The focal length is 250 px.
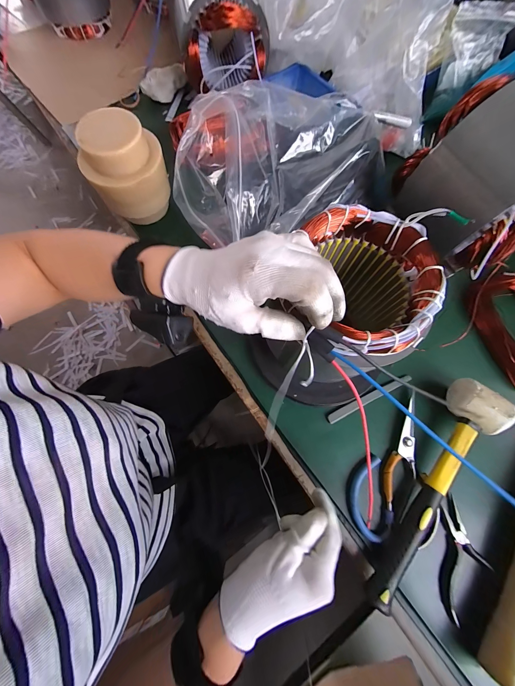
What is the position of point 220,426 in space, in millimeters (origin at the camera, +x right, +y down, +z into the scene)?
(-167, 363, 1083)

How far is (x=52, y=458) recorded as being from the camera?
198 millimetres

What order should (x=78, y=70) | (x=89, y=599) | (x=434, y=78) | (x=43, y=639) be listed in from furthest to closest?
(x=78, y=70)
(x=434, y=78)
(x=89, y=599)
(x=43, y=639)

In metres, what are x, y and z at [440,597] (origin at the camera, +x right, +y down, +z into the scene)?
(0.208, 0.290, 0.297)

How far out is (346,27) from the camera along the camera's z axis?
1.385ft

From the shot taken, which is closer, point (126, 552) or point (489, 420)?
point (126, 552)

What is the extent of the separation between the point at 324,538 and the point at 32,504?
240 mm

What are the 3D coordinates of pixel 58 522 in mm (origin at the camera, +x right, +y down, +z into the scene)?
(-152, 136, 185)

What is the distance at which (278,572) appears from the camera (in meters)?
0.217

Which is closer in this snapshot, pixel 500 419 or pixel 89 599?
pixel 89 599

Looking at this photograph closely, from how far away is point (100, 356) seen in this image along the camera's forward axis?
3.749 ft

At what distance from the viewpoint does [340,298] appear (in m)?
0.179

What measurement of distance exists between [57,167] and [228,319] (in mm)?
2020

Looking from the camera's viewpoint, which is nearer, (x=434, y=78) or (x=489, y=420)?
(x=489, y=420)

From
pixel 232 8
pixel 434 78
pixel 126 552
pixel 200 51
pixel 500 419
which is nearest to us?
pixel 126 552

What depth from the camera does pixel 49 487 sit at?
189 mm

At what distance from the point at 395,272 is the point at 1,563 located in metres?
0.376

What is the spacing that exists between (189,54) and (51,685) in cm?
75.2

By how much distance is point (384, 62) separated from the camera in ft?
1.309

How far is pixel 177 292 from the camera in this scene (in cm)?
19.8

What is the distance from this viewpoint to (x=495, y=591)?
291 millimetres

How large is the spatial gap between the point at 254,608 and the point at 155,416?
0.306 metres

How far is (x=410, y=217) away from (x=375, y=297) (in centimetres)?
7.7
